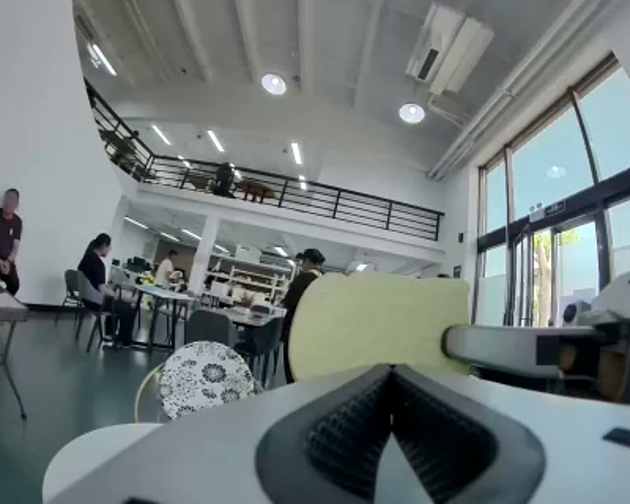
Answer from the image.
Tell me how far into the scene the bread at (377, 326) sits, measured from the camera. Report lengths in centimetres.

17.5cm

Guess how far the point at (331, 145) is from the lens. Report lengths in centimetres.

527.3cm

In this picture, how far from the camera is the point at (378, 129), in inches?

206.3in

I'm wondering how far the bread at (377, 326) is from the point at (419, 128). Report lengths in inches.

240.0in

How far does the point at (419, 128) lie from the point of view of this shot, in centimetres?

490.4cm

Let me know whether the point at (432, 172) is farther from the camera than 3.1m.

Yes

